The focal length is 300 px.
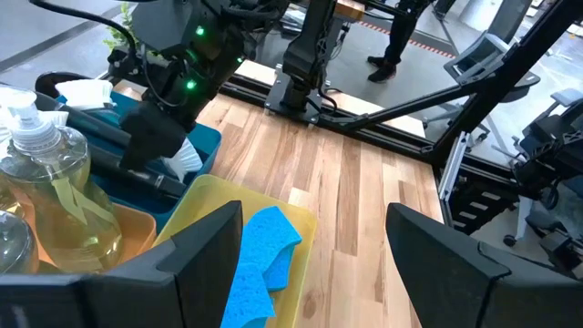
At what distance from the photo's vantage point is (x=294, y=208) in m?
0.467

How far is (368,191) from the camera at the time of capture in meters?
0.604

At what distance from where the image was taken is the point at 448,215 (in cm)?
62.5

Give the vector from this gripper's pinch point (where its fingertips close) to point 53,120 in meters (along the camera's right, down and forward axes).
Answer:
(-0.204, -0.056, 0.126)

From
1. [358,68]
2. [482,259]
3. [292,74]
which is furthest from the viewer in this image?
[358,68]

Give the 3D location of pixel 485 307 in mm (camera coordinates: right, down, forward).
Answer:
(40, 30, 61)

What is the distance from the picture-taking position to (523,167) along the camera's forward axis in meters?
0.738

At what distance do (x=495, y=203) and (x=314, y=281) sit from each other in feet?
1.962

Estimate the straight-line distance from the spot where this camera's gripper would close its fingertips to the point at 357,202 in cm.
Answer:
48.4

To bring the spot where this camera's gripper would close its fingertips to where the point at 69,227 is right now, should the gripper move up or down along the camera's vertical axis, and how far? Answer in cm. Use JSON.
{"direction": "down", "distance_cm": 4.1}

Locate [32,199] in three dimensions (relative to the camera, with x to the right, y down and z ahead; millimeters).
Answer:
(-227, 29, 253)

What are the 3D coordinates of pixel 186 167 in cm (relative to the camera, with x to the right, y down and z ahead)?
(-17.0, 0.1, 46.6)

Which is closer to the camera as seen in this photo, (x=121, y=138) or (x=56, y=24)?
(x=121, y=138)

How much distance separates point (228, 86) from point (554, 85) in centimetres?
368.0

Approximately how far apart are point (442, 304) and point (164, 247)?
7.1 cm

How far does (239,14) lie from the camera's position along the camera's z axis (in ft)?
1.017

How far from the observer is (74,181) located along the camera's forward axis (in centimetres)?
26.0

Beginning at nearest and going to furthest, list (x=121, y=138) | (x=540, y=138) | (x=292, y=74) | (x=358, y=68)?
1. (x=121, y=138)
2. (x=292, y=74)
3. (x=540, y=138)
4. (x=358, y=68)

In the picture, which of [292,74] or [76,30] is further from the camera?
[76,30]

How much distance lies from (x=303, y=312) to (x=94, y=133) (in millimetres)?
403

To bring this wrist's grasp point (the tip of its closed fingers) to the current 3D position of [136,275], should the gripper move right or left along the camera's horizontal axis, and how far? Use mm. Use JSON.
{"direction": "left", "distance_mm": 40}

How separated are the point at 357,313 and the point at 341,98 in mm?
537

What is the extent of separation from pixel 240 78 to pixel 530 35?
0.584 metres

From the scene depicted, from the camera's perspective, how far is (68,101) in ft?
1.419

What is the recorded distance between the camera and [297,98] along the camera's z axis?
26.31 inches

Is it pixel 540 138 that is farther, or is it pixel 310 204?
pixel 540 138

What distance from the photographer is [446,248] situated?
0.073 meters
